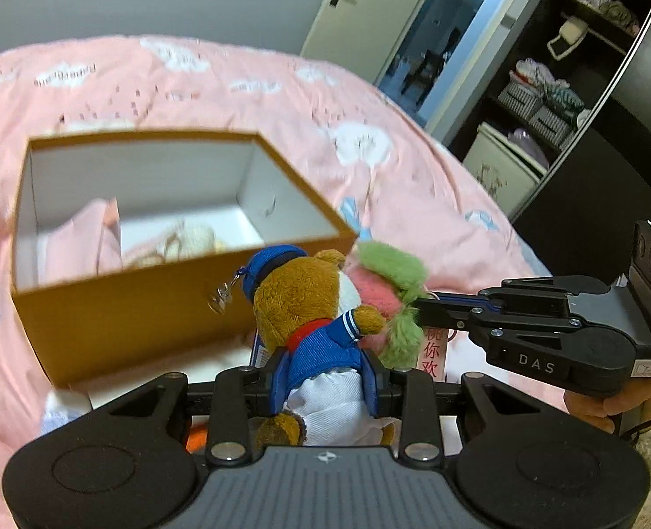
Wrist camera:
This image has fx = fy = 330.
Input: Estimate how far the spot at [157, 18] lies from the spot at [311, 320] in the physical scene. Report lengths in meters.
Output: 2.204 meters
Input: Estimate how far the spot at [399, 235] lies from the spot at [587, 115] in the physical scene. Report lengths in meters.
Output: 1.962 meters
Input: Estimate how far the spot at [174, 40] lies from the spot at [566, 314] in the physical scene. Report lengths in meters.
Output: 1.280 meters
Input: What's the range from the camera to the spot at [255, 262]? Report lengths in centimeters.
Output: 19.0 centimeters
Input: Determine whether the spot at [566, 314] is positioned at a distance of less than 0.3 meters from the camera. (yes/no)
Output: yes
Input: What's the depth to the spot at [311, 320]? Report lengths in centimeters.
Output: 15.1 centimeters
